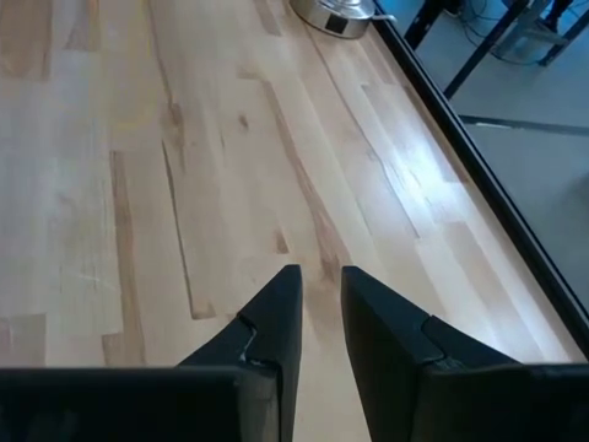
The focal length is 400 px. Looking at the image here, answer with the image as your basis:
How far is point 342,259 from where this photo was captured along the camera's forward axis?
1.151 feet

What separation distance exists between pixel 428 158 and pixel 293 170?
188 millimetres

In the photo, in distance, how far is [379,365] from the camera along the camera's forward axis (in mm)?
74

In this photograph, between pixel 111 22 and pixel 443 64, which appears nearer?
pixel 111 22

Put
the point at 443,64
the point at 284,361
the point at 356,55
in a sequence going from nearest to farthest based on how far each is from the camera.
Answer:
the point at 284,361, the point at 356,55, the point at 443,64

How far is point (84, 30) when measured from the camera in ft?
1.32

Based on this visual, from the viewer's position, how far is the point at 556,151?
8.161 ft

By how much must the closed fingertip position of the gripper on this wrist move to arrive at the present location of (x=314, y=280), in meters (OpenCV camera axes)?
(0.007, 0.031, 0.220)

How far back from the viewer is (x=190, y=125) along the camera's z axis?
37.8cm

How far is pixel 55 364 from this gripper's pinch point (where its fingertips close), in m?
0.20

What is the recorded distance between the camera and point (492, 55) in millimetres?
3014

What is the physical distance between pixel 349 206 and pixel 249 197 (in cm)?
10.0

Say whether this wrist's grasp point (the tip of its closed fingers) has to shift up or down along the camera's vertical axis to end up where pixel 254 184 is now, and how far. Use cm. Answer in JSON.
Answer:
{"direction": "up", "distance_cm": 5.1}

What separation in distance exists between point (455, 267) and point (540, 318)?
9.9 centimetres

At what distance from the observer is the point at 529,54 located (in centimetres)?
320.6

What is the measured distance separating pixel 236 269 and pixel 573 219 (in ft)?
7.81

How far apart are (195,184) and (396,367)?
29.9 centimetres

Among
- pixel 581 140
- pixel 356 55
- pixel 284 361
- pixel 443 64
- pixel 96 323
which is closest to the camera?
pixel 284 361

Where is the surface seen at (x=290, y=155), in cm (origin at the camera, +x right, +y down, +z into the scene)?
(-0.4, -6.6, 40.3)

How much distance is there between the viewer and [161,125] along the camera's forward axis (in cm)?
36.5

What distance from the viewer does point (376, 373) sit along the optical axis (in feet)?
0.25

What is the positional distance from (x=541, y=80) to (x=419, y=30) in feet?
5.76

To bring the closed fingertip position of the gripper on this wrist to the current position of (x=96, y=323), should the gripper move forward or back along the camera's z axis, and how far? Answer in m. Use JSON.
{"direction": "forward", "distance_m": 0.144}

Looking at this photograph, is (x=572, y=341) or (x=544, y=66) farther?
(x=544, y=66)

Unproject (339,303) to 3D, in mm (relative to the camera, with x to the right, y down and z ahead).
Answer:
(36, 67, 324)

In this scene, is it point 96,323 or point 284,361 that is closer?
point 284,361

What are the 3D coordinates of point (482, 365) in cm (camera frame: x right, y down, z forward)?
(2.7, 2.0, 5.7)
